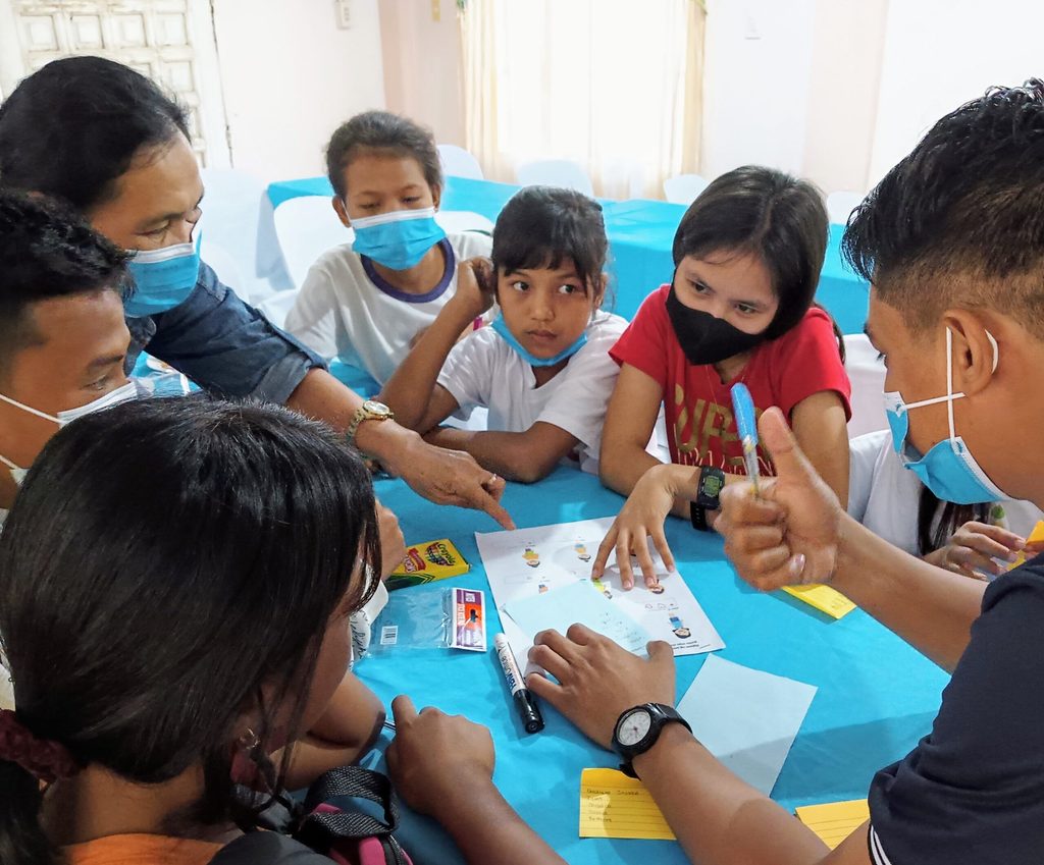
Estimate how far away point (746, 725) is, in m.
0.96
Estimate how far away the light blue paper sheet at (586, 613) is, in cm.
114.2
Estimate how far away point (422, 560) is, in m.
1.27
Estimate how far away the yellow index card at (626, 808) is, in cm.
84.9
